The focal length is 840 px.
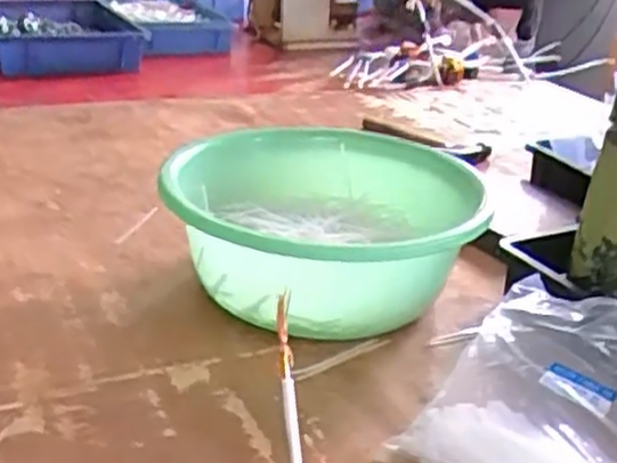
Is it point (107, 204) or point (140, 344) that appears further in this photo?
point (107, 204)

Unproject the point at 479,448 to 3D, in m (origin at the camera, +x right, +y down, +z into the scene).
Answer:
(0.123, 0.156, 0.597)

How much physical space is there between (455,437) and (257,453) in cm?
14.4

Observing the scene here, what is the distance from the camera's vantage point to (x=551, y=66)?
1894 mm

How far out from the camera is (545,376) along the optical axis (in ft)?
2.071

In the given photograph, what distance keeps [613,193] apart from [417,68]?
923 millimetres

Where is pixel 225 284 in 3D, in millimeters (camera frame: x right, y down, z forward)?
(-74, 47, 743)

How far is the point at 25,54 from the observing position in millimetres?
1556

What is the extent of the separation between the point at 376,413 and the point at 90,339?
0.854 feet

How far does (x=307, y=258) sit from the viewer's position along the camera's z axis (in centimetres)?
66.1

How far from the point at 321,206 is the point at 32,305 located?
302 mm

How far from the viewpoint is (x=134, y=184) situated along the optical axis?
1067mm

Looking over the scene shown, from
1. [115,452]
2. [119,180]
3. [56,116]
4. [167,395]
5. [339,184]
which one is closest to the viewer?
[115,452]

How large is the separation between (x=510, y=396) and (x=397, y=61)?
3.694 ft

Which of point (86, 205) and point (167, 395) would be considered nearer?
point (167, 395)

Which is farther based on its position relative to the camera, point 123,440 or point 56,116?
point 56,116

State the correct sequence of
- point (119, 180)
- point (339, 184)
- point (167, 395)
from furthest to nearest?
point (119, 180), point (339, 184), point (167, 395)

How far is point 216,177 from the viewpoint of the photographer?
0.877 meters

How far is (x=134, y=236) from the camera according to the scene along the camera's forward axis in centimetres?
90.3

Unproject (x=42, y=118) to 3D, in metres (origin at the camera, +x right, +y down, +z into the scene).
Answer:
(-0.405, -0.173, 1.284)

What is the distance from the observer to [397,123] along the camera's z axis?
1412 mm

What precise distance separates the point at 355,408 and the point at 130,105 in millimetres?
820

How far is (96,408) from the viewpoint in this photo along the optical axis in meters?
0.641
